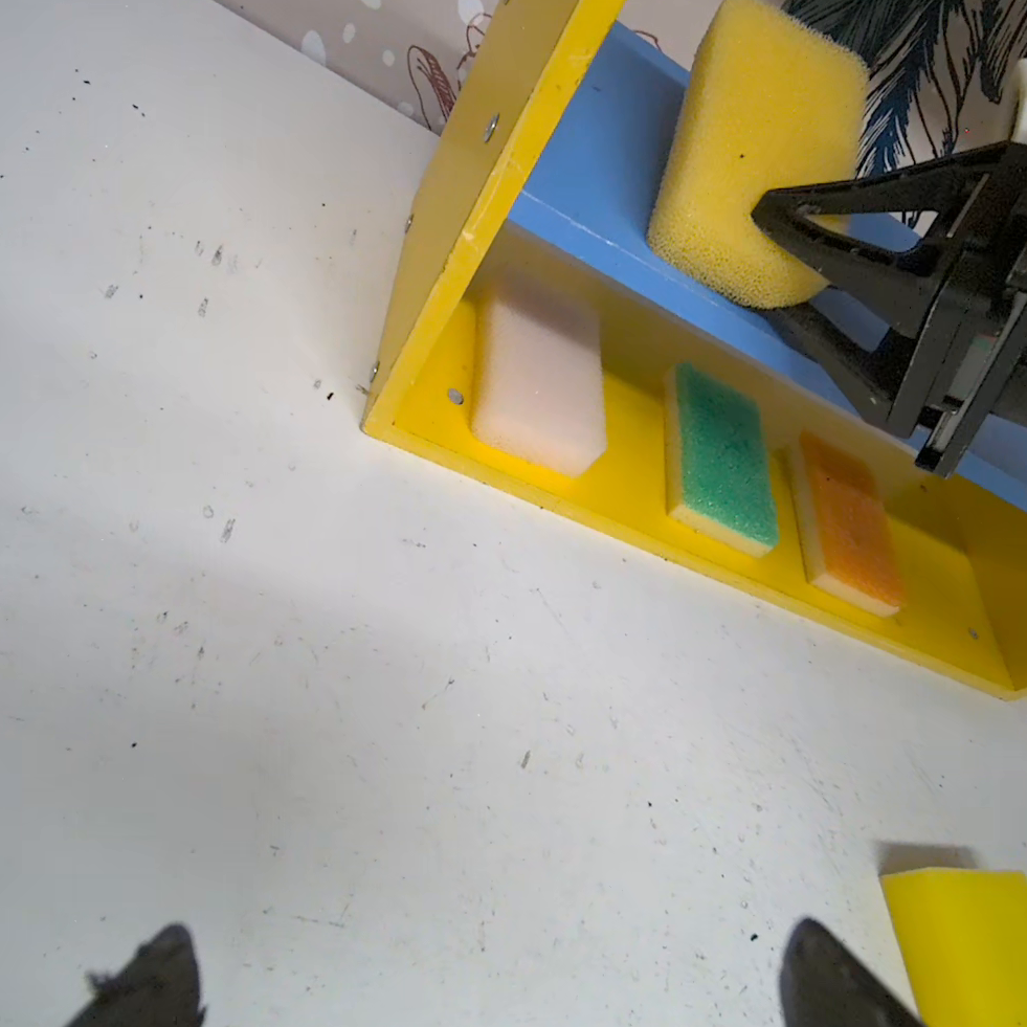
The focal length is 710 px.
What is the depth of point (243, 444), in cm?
32.2
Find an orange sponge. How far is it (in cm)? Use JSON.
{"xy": [849, 526], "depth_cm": 47.1}
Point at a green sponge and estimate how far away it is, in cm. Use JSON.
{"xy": [727, 459], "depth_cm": 43.8}
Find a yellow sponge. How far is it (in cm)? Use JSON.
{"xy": [977, 955], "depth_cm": 34.6}
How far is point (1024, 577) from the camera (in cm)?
53.1
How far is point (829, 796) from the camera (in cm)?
39.3
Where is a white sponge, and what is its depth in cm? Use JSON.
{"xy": [540, 381], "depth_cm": 38.0}
